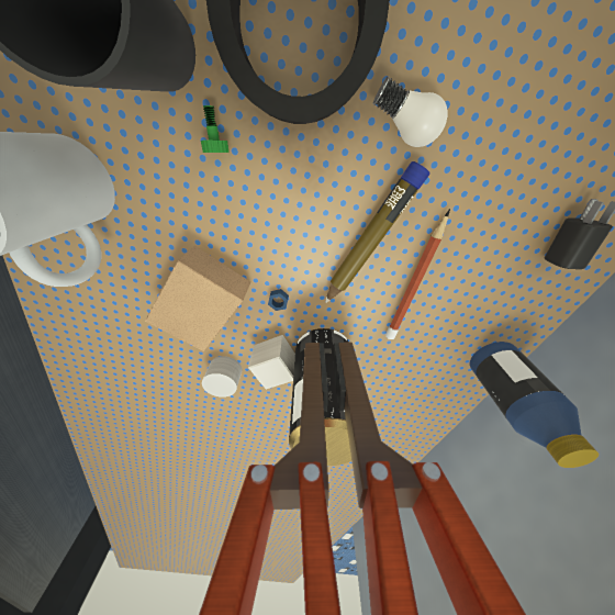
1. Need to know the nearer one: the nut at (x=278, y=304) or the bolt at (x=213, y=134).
The bolt.
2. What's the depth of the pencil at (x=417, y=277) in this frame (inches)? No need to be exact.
10 inches.
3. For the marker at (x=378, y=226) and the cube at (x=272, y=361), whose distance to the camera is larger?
The cube.
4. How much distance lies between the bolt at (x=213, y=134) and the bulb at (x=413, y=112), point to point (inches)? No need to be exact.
5 inches.
